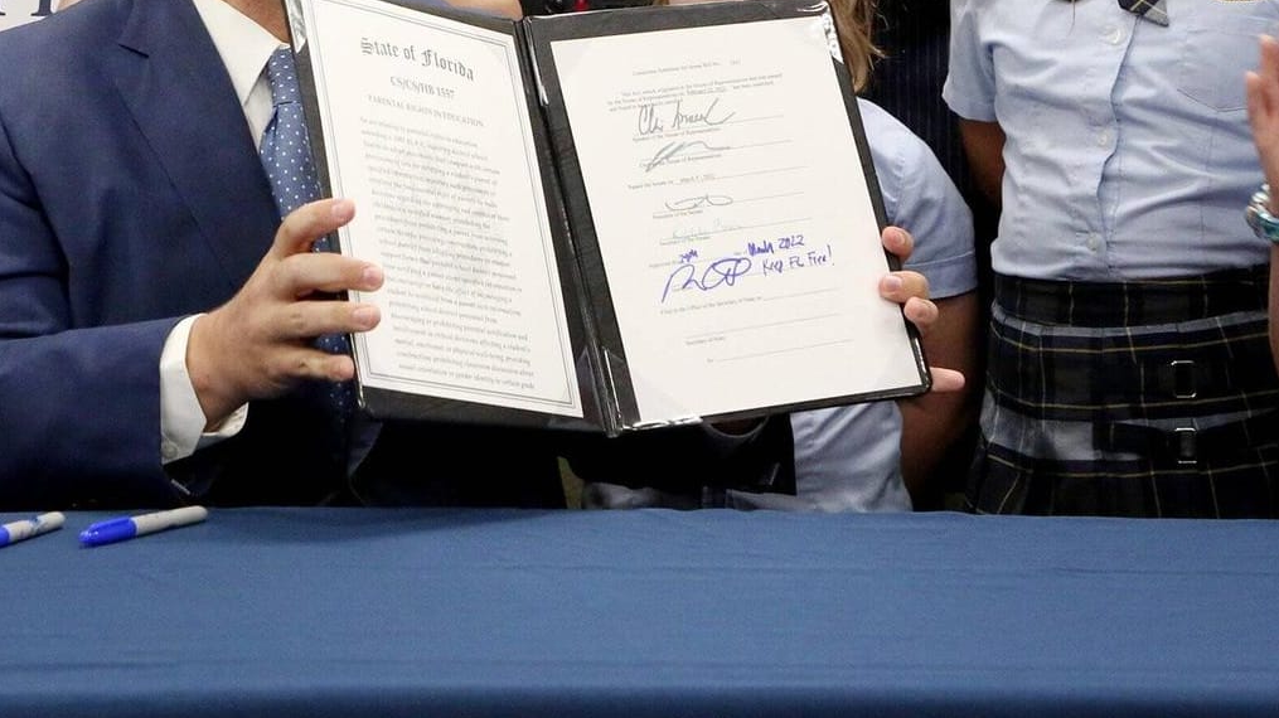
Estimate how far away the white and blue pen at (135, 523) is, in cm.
190.7
